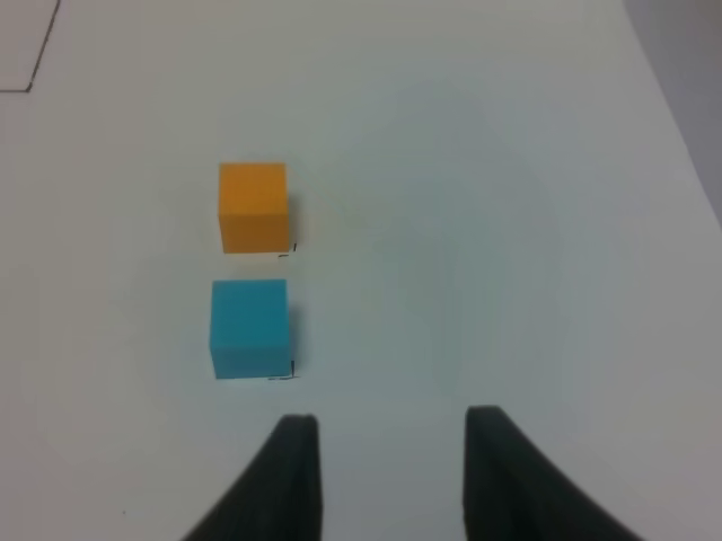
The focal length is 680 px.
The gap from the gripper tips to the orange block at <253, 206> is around 29.5 centimetres.
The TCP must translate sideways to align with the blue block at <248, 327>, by 6.1 centimetres to the left.
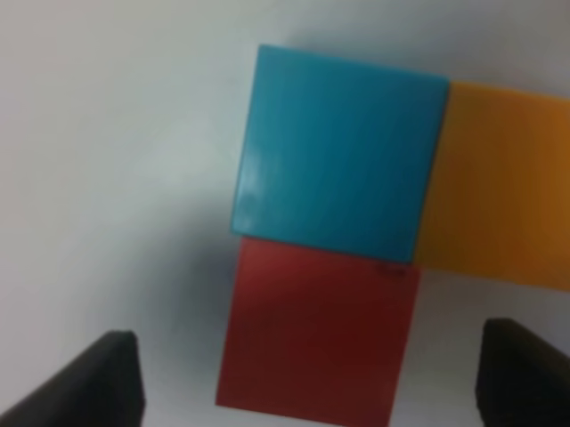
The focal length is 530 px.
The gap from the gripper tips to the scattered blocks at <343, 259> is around 2.3 centimetres.
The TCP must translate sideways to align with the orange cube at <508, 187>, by 4.5 centimetres to the right.
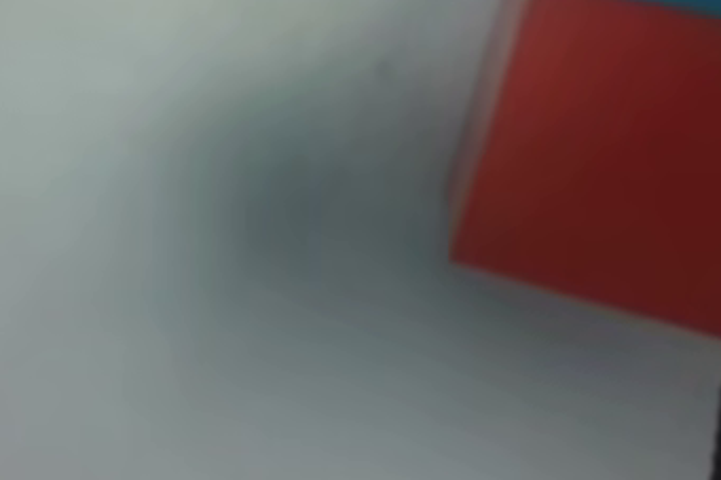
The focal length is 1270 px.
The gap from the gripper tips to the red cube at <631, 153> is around 7.2 centimetres.
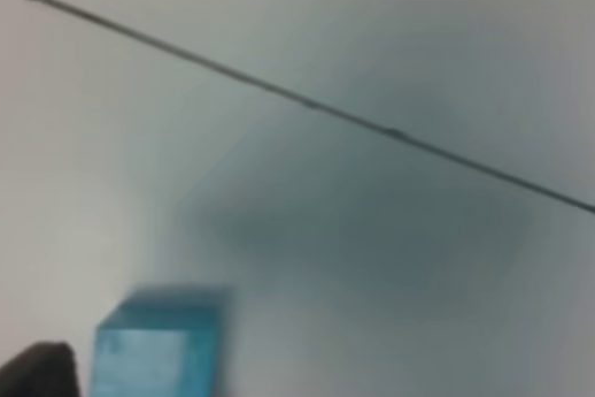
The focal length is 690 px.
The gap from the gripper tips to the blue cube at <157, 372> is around 13.2 centimetres.
